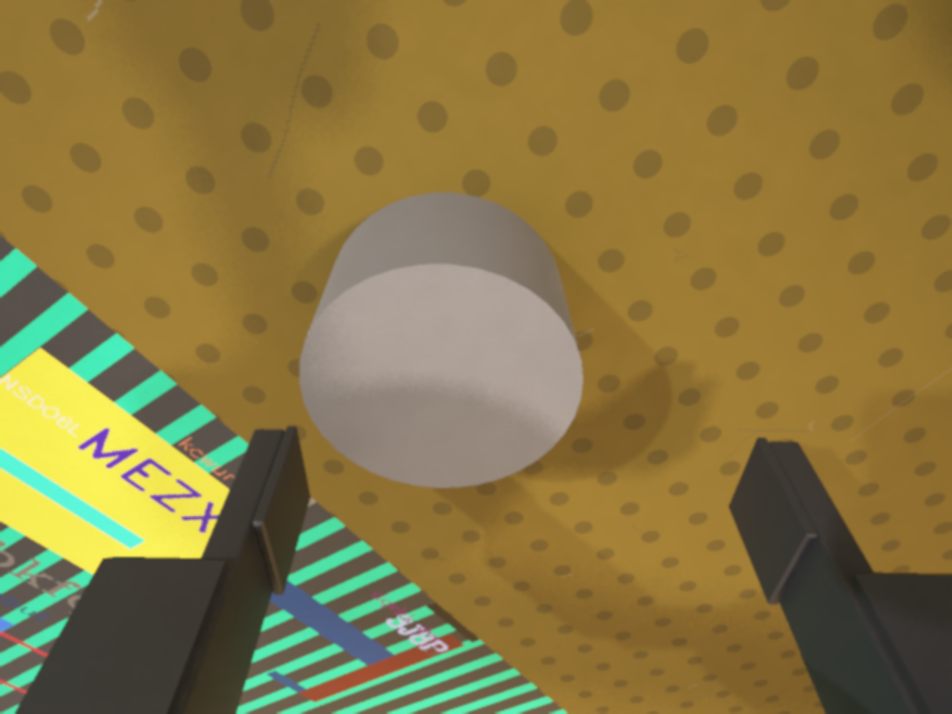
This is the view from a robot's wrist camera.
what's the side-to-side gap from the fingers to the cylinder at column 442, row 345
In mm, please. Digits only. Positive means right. -13
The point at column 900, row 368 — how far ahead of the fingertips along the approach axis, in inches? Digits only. 1.1
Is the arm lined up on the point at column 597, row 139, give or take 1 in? no
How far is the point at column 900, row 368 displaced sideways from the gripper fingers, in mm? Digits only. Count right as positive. 79
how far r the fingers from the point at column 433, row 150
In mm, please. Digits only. 54
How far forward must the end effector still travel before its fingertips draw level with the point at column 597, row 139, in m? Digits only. 0.029
